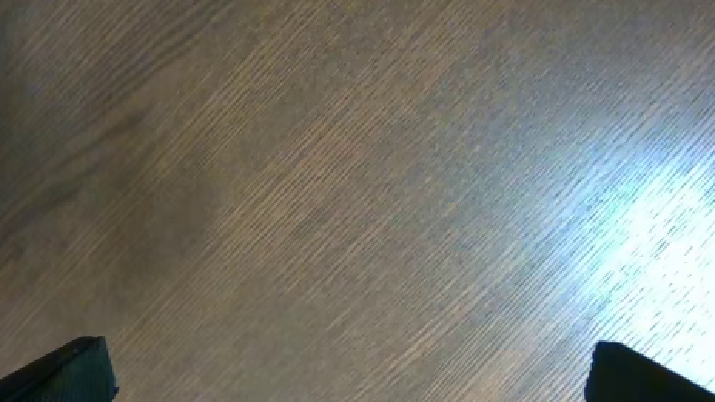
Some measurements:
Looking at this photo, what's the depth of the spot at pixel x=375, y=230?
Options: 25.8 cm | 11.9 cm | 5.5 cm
25.8 cm
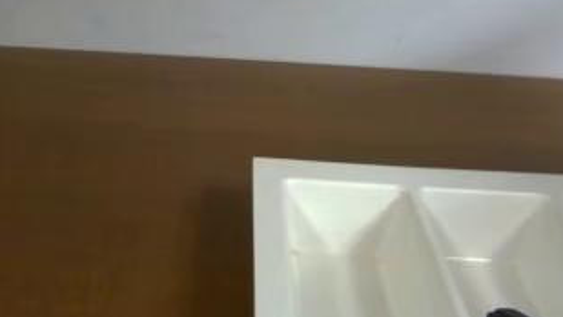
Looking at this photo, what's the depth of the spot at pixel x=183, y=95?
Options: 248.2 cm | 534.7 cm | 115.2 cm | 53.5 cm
53.5 cm
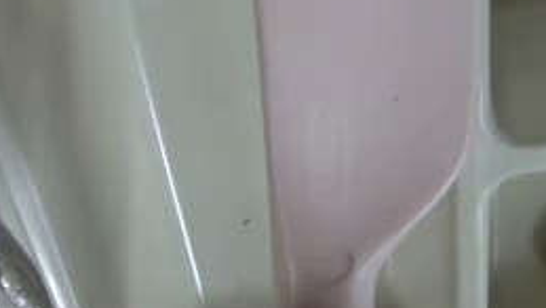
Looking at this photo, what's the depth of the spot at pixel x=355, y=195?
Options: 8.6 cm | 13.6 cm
8.6 cm
